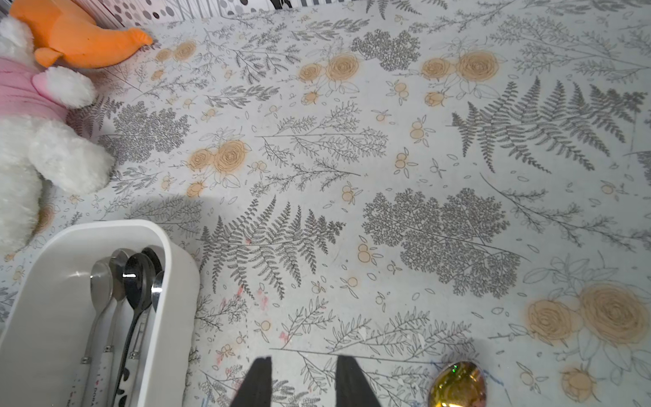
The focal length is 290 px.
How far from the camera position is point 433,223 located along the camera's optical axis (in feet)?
0.88

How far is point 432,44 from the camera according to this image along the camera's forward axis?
34.7 cm

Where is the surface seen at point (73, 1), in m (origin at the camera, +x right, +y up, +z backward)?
(-0.434, 0.325, -0.468)

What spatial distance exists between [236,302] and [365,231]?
0.459ft

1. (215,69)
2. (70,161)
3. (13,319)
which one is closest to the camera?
(13,319)

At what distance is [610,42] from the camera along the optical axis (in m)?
0.30

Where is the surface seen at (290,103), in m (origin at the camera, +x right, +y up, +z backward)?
(-0.044, 0.114, -0.354)

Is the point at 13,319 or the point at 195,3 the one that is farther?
the point at 195,3

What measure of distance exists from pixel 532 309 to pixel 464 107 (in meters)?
0.18

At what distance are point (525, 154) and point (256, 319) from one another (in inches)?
11.16

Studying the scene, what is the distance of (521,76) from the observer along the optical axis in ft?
1.01

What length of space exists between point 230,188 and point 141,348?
0.17 metres

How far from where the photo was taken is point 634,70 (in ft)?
0.95

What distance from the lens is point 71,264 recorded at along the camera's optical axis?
0.911ft

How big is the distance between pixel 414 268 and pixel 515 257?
0.08 metres

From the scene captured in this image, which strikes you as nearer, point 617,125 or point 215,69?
point 617,125

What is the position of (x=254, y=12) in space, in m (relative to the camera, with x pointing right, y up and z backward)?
(-0.111, 0.274, -0.441)

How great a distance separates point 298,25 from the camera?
15.89 inches

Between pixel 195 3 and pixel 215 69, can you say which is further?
pixel 195 3

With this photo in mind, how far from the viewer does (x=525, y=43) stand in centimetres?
32.4

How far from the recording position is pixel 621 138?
26.9 centimetres

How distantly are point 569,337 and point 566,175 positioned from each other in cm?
12.4

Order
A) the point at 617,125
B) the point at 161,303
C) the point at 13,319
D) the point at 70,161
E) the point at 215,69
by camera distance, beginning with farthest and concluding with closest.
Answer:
the point at 215,69 → the point at 70,161 → the point at 617,125 → the point at 13,319 → the point at 161,303
